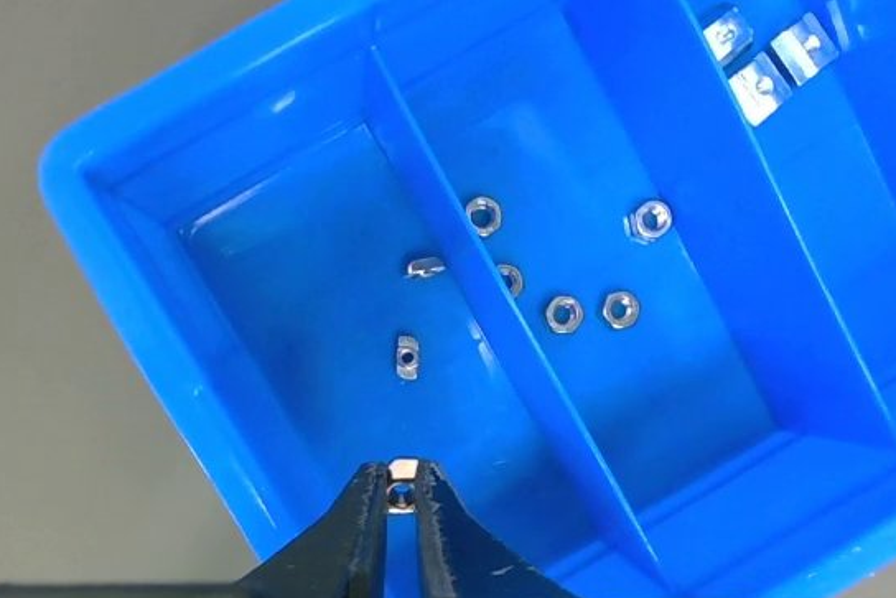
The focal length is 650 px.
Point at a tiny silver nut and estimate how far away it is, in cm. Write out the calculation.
Location: (653, 219)
Edge pixels: (634, 237), (665, 206)
Size in pixels = sqrt((665 - 634)**2 + (237 - 206)**2) = 44 px
Physical size ~ 1.7 cm
Distance = focal length * physical size / size in pixels = 650 * 1.7 / 44 = 25.1 cm
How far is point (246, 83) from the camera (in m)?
0.15
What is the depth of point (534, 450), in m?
0.24
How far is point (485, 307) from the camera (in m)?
0.21
